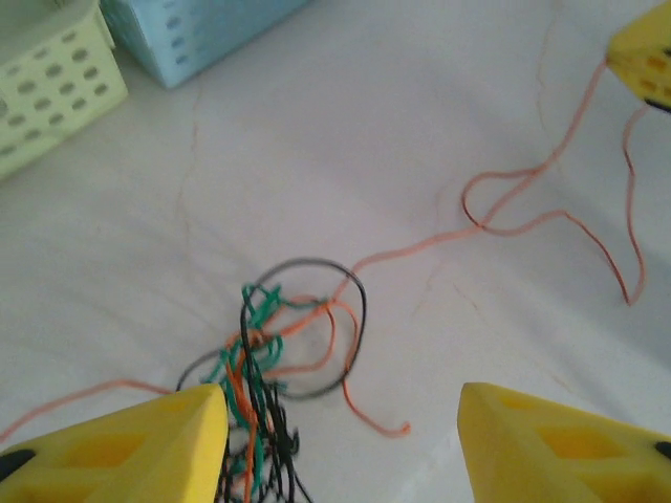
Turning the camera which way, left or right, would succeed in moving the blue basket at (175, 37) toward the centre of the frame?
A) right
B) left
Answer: B)
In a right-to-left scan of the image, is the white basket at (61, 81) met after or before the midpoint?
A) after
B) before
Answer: A)
